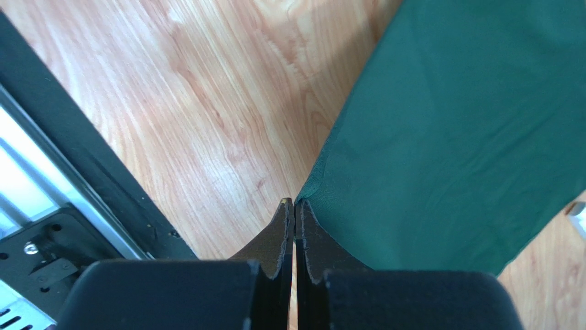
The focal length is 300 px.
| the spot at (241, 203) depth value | 28.7 cm |
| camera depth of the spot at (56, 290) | 24.6 cm |
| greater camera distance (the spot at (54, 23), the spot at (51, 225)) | the spot at (51, 225) |
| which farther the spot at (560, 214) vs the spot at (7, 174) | the spot at (560, 214) |
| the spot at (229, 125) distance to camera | 25.8 cm |
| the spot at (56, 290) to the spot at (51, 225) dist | 5.9 cm |
